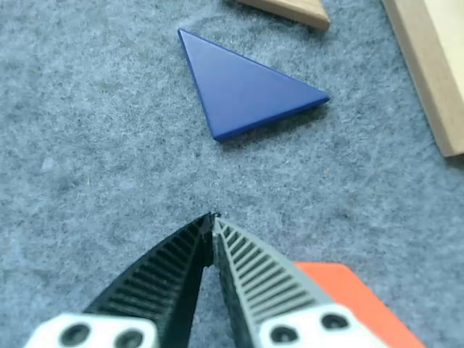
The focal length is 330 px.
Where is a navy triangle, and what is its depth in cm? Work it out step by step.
Pixel: (242, 91)
Edges: (220, 141), (254, 62)
Apparent span = √((254 - 220)² + (141 - 62)²) = 86 px
Real span ≈ 3.3 cm
Depth = focal length · real span / apparent span = 330 · 3.3 / 86 = 12.7 cm
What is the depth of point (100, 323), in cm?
7.1
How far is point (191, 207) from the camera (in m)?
0.134
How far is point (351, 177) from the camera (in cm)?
12.7
